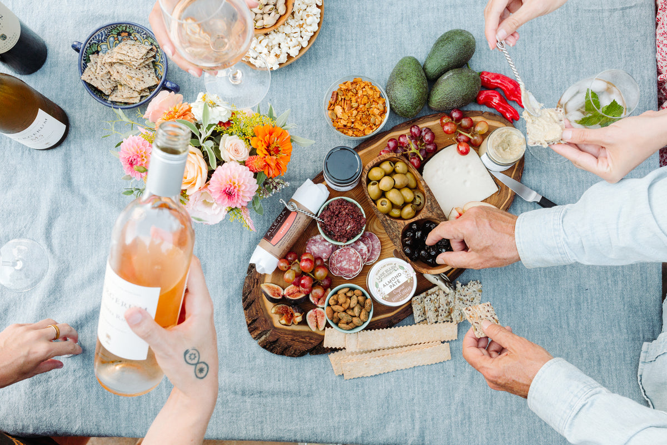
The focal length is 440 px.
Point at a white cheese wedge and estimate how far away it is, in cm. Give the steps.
Pixel: (457, 178)
Endpoints: (423, 167), (497, 191)
Apparent size = √((497 − 423)² + (191 − 167)²) = 78 px
Real size ≈ 13.1 cm
Distance from the camera = focal length × real size ÷ apparent size = 440 × 13.1 ÷ 78 = 73.9 cm
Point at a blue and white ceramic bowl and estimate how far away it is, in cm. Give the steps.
Pixel: (112, 41)
Endpoints: (74, 41), (179, 87)
Apparent size = √((179 − 74)² + (87 − 41)²) = 115 px
Real size ≈ 18.5 cm
Distance from the camera = focal length × real size ÷ apparent size = 440 × 18.5 ÷ 115 = 70.8 cm
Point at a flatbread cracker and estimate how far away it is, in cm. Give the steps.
Pixel: (394, 360)
Endpoints: (342, 369), (449, 350)
Apparent size = √((449 − 342)² + (369 − 350)²) = 109 px
Real size ≈ 18.1 cm
Distance from the camera = focal length × real size ÷ apparent size = 440 × 18.1 ÷ 109 = 73.1 cm
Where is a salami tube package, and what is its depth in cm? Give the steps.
Pixel: (288, 227)
Endpoints: (257, 271), (320, 184)
Apparent size = √((320 − 257)² + (271 − 184)²) = 107 px
Real size ≈ 17.6 cm
Distance from the camera = focal length × real size ÷ apparent size = 440 × 17.6 ÷ 107 = 72.4 cm
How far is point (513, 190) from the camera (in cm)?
74.3
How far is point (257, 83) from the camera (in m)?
0.723
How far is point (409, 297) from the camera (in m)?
0.723
